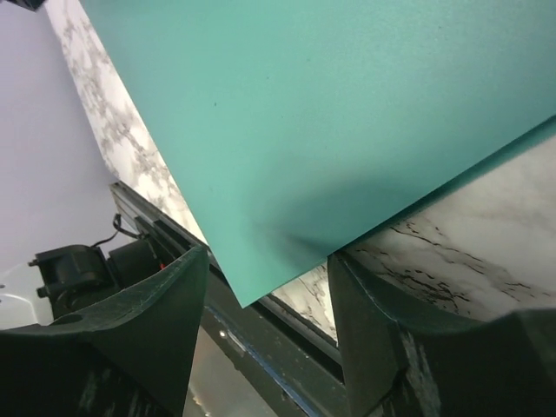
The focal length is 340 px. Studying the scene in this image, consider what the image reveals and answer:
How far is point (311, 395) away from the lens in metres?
0.247

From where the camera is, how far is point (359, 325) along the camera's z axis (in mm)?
91

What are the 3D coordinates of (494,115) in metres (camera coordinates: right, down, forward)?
(0.049, -0.022, 0.077)

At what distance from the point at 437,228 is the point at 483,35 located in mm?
55

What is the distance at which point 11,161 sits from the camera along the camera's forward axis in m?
0.596

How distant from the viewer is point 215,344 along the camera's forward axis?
42.7 cm

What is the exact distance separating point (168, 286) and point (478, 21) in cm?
10.1

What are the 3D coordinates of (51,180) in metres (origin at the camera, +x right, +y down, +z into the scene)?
(-0.433, -0.057, 0.639)

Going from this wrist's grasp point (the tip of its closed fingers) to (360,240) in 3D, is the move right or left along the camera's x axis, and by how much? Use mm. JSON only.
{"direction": "right", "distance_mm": 39}

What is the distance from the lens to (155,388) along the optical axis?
8.6 centimetres

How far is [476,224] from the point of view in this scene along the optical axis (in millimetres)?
96

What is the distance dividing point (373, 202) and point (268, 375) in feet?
0.783

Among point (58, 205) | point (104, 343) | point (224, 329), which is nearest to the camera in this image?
point (104, 343)

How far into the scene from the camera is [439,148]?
0.295 feet

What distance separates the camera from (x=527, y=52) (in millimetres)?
68

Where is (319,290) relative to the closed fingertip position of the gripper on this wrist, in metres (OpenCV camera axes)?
(0.027, 0.023, 0.031)

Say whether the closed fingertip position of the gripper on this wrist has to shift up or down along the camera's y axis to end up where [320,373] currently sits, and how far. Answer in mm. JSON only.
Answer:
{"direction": "down", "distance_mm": 87}

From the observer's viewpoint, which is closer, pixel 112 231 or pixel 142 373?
pixel 142 373

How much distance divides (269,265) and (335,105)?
111mm

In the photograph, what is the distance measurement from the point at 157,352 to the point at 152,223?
0.419m

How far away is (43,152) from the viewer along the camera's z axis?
0.620 metres

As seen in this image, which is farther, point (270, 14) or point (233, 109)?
point (233, 109)

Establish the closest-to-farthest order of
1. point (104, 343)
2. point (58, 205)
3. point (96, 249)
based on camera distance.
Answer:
point (104, 343)
point (96, 249)
point (58, 205)

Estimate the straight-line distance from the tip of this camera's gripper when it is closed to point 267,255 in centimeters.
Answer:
4.6

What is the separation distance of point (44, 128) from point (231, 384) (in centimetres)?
54.9

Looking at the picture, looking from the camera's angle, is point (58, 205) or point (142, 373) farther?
point (58, 205)

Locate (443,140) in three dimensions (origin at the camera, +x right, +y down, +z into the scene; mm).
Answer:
(42, -18, 88)
